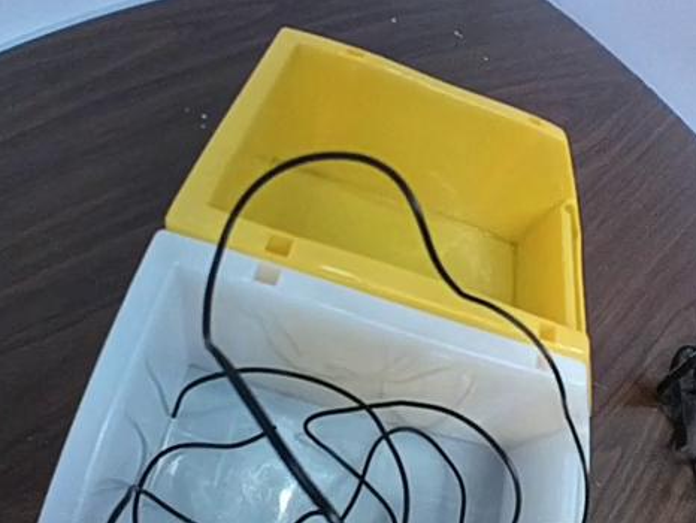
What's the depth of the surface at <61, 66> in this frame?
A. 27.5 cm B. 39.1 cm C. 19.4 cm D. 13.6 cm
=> A. 27.5 cm
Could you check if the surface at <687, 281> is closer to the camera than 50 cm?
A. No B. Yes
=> B. Yes
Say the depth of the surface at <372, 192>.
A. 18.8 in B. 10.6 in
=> B. 10.6 in
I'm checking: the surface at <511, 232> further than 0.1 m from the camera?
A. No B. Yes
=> B. Yes
